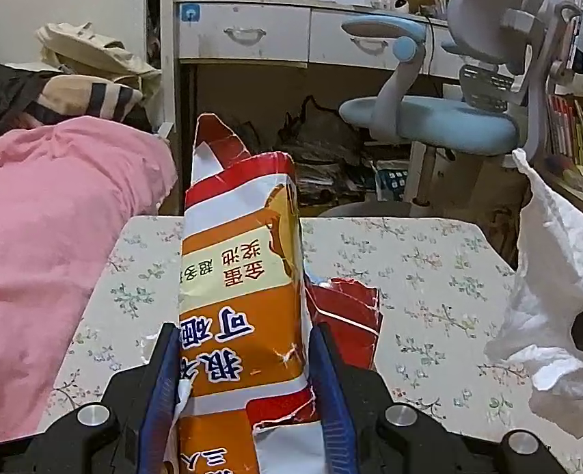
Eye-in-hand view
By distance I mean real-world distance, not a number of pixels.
Operator: Based on this photo, what's the distance between the spot at (x=398, y=407) and the spot at (x=577, y=343)? Answer in a sentence.
Robot: The spot at (x=577, y=343) lies at a distance from the spot at (x=398, y=407) of about 11 cm.
Operator: Based on this photo, what's the distance between the spot at (x=541, y=39) and the spot at (x=456, y=84)? Answer in a sentence.
Robot: The spot at (x=456, y=84) lies at a distance from the spot at (x=541, y=39) of about 72 cm.
Operator: Based on this photo, what's the distance between the spot at (x=377, y=73) and the spot at (x=270, y=141)? Answer in a sentence.
Robot: The spot at (x=270, y=141) lies at a distance from the spot at (x=377, y=73) of about 56 cm.
Operator: Please tell me the depth of the spot at (x=270, y=141) as seen from the camera. Answer in a sentence.
Robot: From the lens, the spot at (x=270, y=141) is about 177 cm away.
Operator: Say whether the spot at (x=541, y=39) is located less than 37 cm from the camera that shot this. Reply YES or NO.
Robot: NO.
Operator: depth of the spot at (x=425, y=6)
Answer in a sentence.
Robot: The picture puts the spot at (x=425, y=6) at a depth of 167 cm.
